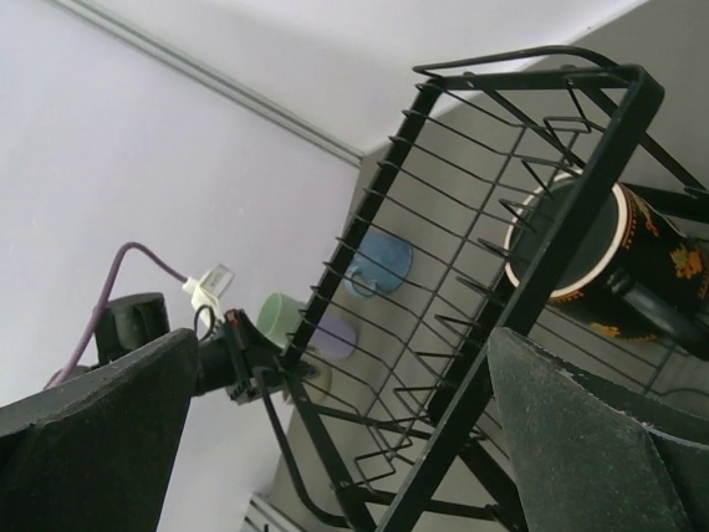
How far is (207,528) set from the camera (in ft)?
2.869

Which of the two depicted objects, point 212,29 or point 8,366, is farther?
point 212,29

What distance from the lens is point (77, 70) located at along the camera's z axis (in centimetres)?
83.1

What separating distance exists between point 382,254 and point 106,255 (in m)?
0.477

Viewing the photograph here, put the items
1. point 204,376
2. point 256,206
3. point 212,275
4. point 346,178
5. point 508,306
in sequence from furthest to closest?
point 346,178 → point 256,206 → point 212,275 → point 204,376 → point 508,306

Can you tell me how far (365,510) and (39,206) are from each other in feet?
2.526

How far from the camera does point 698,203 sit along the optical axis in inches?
13.80

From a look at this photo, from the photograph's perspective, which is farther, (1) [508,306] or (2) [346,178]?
(2) [346,178]

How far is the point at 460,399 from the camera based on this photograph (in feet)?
0.752

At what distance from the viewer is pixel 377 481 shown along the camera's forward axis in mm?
629

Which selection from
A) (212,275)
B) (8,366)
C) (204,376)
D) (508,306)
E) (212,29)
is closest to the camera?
(508,306)

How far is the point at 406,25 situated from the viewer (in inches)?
28.19

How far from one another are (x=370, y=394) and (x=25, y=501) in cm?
67.0

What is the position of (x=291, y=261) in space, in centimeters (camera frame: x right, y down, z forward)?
(-12.9, -0.9, 100.4)

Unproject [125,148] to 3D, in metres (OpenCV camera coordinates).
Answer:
(-0.407, -0.208, 0.860)

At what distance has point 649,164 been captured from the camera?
469 millimetres

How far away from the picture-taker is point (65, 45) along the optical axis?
2.705 ft

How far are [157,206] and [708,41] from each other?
2.685 feet

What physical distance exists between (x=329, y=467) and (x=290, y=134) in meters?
0.839

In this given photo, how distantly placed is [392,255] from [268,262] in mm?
330

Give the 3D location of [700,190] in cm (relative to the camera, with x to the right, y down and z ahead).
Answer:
(22.7, -4.9, 31.6)

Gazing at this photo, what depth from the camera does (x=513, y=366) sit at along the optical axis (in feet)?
0.419

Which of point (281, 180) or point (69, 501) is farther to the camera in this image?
point (281, 180)
